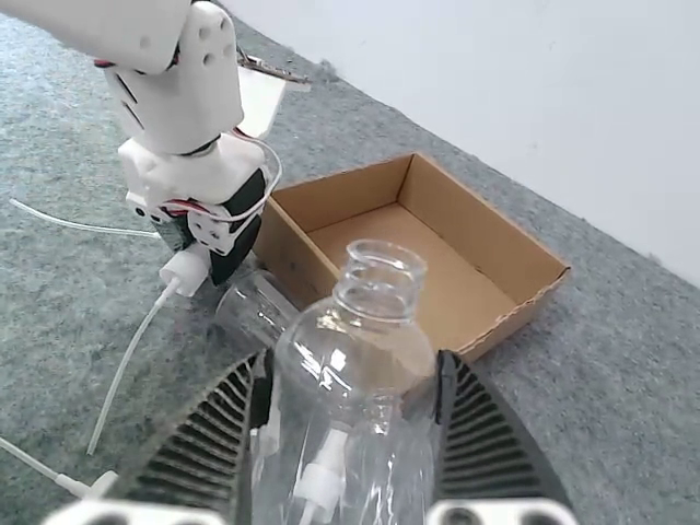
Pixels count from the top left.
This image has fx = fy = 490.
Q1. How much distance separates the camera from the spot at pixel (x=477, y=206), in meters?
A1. 0.37 meters.

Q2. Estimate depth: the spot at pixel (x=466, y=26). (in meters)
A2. 0.48 meters.

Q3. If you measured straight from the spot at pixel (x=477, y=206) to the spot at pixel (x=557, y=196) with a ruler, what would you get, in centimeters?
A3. 17 centimeters.

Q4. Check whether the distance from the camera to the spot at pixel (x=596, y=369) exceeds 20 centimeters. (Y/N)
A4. Y.

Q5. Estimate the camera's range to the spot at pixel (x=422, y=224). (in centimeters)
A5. 42 centimeters.

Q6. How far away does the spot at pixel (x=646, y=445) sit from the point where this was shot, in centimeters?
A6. 31 centimeters.

